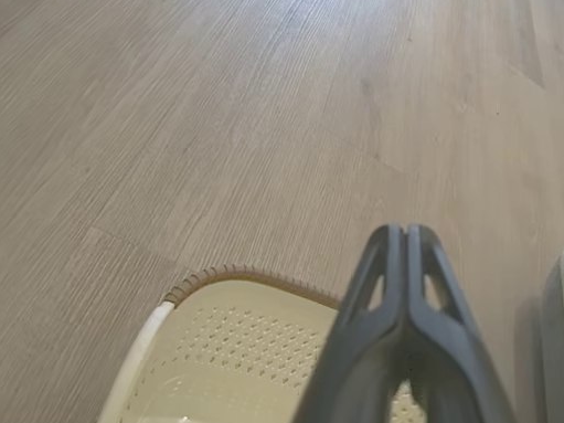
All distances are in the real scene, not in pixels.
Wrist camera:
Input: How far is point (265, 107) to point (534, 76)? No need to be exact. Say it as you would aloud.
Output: Eight hundred forty-two millimetres
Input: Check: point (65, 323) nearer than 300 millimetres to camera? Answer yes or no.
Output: No
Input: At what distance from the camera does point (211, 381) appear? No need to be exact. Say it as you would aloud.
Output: Five hundred twenty-nine millimetres
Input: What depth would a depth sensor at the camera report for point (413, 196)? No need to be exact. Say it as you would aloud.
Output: Eight hundred ten millimetres
